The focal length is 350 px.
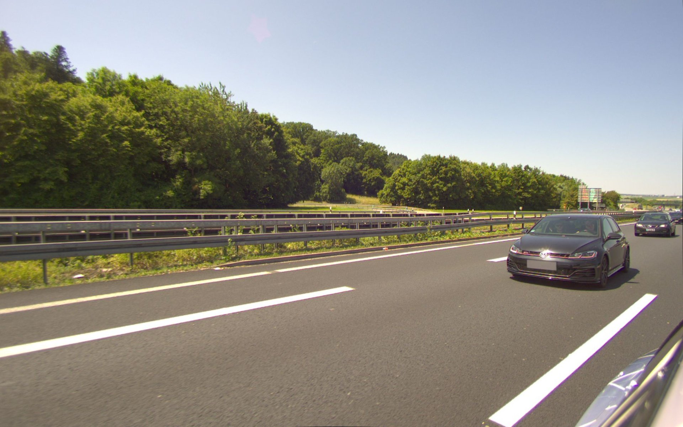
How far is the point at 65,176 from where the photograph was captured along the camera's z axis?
29257 millimetres

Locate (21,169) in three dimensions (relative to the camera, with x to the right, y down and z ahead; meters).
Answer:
(-24.94, -3.04, 27.93)

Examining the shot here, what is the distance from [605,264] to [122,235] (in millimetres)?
11993

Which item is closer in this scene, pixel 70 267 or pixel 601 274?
pixel 601 274

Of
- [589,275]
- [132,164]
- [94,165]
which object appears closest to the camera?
[589,275]

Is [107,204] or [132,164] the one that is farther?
[132,164]

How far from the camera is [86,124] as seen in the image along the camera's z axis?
30.1m

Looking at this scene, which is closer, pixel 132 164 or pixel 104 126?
pixel 104 126

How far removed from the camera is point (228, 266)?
30.8 feet

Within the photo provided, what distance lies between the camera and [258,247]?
11372mm

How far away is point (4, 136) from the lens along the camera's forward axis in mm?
28338

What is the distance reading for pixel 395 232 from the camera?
1502cm

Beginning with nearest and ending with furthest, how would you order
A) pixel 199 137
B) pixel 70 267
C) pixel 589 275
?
pixel 589 275 < pixel 70 267 < pixel 199 137

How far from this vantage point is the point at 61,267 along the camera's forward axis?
8.61 m

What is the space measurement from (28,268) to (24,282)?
1.54 feet

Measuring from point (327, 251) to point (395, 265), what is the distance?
3011 mm

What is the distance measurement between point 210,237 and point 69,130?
28722mm

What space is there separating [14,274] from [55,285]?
3.77ft

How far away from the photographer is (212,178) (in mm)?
39135

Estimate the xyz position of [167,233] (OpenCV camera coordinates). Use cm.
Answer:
(-521, 70, 1083)

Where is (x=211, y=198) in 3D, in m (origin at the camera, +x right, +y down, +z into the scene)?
(-14.66, -1.29, 41.35)

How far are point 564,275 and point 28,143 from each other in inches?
1527

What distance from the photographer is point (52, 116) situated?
96.2ft
